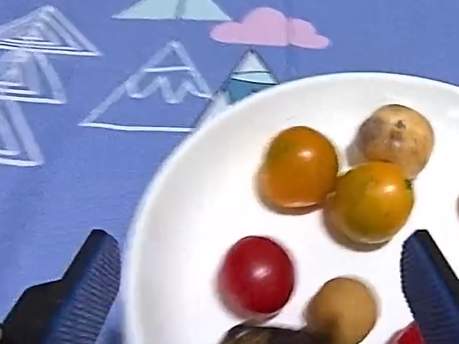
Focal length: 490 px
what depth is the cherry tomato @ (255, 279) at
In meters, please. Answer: About 0.177 m from the camera.
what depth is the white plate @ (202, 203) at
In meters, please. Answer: About 0.219 m from the camera.
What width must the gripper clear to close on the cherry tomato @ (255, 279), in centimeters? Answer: It's about 3.0 cm across.
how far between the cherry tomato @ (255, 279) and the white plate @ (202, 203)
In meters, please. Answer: I get 0.053 m.
